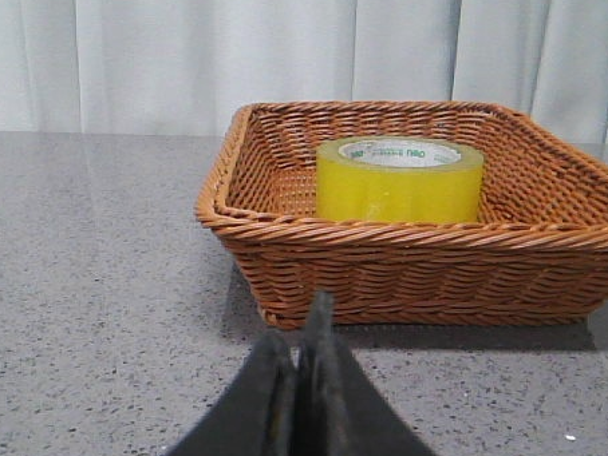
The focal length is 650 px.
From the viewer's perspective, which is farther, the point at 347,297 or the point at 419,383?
the point at 347,297

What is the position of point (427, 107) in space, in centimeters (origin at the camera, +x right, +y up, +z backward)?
(11.3, 11.0, -60.2)

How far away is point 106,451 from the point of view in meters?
0.250

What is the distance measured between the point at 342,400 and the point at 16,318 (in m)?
0.307

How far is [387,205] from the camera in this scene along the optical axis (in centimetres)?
39.9

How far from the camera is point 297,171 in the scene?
59.7cm

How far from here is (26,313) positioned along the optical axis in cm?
35.5

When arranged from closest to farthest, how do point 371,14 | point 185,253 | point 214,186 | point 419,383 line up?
point 419,383
point 214,186
point 185,253
point 371,14

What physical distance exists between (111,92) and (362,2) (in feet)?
0.996

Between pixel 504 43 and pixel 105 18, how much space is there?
44.6 cm

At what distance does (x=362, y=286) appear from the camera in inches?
12.37

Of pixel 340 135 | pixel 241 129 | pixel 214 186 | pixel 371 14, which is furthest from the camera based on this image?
pixel 371 14

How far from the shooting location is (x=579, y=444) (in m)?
0.259

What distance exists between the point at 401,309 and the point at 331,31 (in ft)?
1.599

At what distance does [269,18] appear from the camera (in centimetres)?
74.1

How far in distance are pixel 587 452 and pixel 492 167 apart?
32.4 centimetres

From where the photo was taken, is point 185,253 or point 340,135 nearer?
point 185,253

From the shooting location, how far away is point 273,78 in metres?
0.767

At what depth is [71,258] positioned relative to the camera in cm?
42.5

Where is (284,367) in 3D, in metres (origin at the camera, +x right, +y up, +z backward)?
(-0.003, -0.022, -0.102)

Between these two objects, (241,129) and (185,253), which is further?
(241,129)

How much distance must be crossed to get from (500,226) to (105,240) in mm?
279

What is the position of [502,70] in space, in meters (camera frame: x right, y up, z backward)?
(0.228, 0.181, -0.757)
